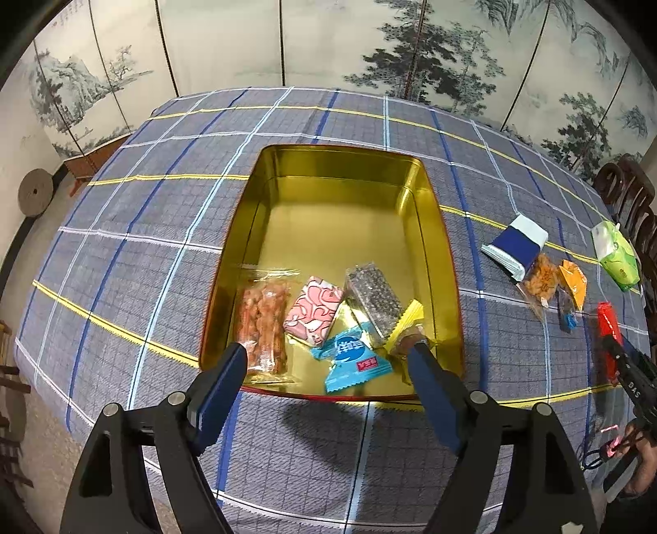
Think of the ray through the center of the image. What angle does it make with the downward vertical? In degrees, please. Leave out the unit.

30

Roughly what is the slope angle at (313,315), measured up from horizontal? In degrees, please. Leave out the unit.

5

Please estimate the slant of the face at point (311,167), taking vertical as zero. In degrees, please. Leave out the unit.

0

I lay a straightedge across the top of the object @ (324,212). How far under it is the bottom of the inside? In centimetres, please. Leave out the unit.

4.5

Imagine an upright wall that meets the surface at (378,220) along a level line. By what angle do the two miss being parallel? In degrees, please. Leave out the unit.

89

